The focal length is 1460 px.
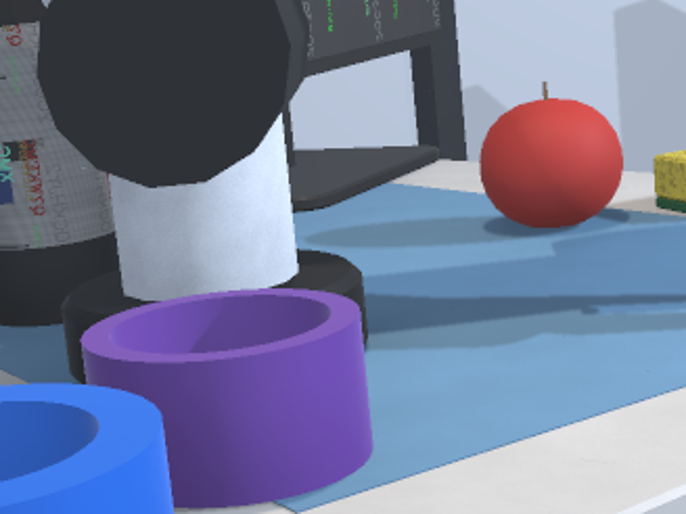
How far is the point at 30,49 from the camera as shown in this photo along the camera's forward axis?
0.693 meters

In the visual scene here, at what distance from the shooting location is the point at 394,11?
4.086 feet

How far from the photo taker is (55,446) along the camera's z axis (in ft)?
1.389

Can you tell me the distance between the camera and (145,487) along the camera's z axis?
37.2 centimetres

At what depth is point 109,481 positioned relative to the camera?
1.174 ft

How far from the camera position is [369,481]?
47.0 cm
